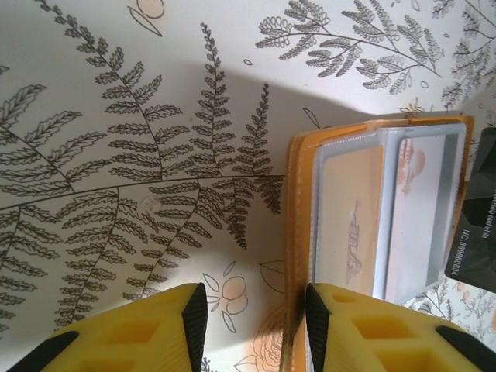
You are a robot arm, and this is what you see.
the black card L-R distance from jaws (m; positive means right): +0.120
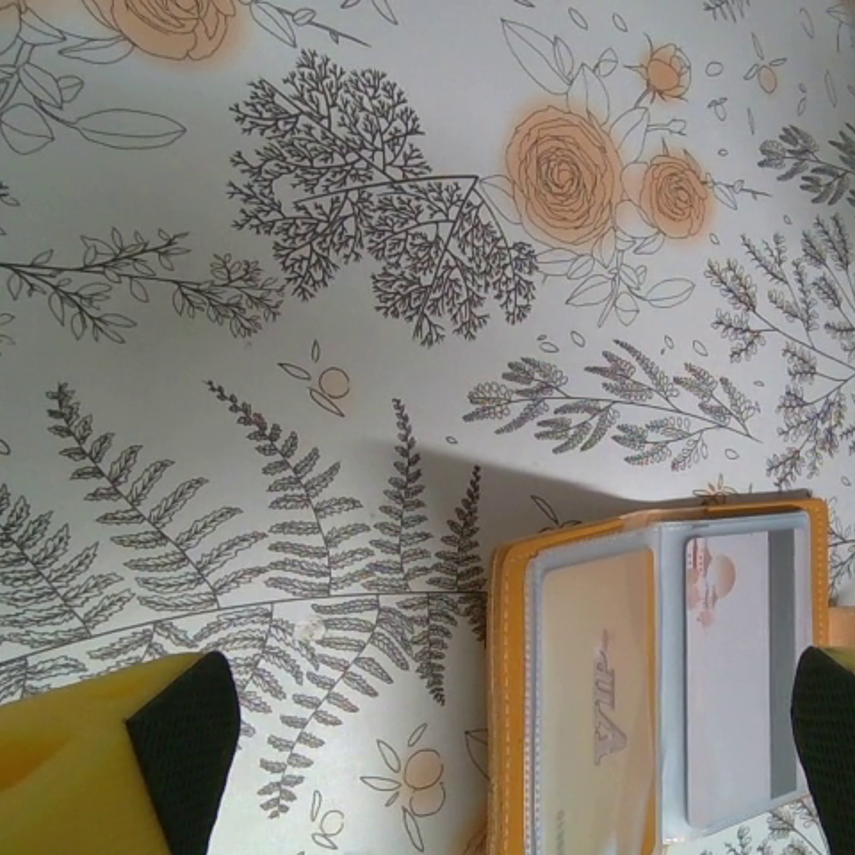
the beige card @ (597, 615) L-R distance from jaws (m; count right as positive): +0.022
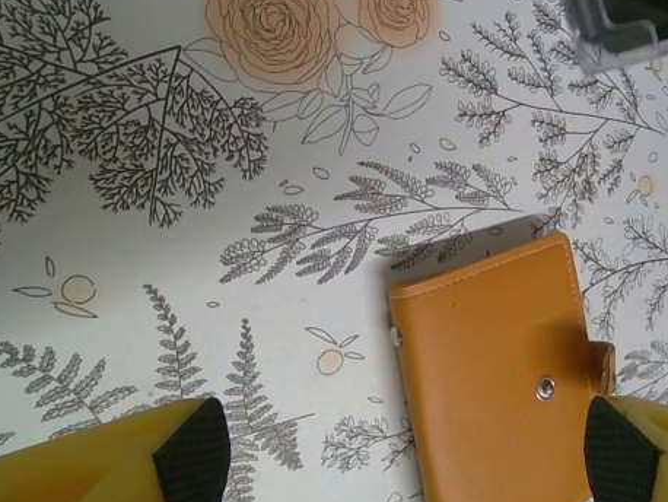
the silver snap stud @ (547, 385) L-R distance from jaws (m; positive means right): +0.052
